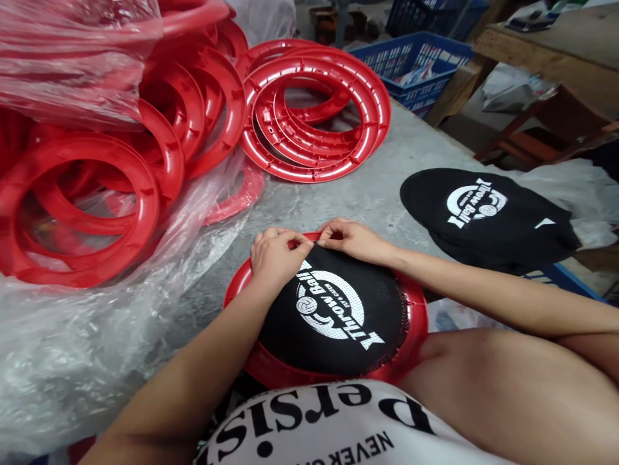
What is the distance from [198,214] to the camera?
327 millimetres

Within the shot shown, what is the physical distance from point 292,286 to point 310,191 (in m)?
0.259

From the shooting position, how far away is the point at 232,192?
0.389m

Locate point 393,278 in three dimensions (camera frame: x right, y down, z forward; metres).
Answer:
(0.129, 0.094, 0.320)

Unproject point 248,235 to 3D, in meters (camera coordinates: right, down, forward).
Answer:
(-0.117, 0.008, 0.383)

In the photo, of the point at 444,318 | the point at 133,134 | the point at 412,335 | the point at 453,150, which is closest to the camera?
the point at 412,335

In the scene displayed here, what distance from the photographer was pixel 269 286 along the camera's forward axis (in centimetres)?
25.5

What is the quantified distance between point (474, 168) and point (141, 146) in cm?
71.0

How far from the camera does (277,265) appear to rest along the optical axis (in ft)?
0.879

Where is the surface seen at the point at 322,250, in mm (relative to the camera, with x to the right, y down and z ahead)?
(21, 40, 342)

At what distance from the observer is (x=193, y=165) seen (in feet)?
1.162

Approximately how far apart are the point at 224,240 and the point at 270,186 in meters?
0.186

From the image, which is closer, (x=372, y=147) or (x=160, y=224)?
(x=160, y=224)

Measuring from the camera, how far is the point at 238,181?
40.4 cm

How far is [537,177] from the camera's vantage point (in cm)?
84.7

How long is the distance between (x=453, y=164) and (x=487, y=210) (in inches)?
6.84

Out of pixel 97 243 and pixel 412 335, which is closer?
pixel 412 335

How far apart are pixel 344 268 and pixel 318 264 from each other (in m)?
0.043

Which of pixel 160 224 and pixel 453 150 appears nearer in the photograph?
pixel 160 224

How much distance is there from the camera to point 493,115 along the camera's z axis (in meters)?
1.655

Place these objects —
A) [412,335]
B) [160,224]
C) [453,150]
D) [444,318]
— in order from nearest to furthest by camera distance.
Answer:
[412,335], [160,224], [453,150], [444,318]

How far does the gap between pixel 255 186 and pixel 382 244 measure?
0.930 feet

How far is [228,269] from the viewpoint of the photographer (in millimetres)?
349
